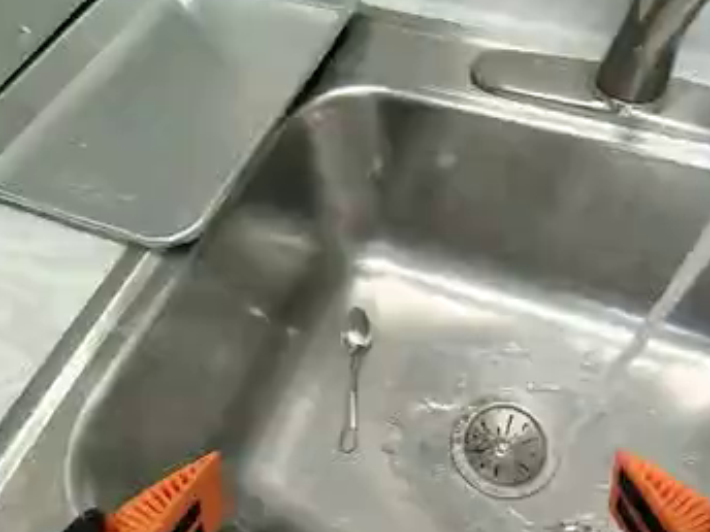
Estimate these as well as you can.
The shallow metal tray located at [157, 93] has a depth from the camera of 48.1 centimetres.
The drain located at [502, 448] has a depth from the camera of 46.5 centimetres.
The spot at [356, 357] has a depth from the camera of 53.8 centimetres.
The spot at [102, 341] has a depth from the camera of 36.0 centimetres.
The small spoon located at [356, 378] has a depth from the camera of 52.7 centimetres.
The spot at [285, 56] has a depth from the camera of 48.5 centimetres.
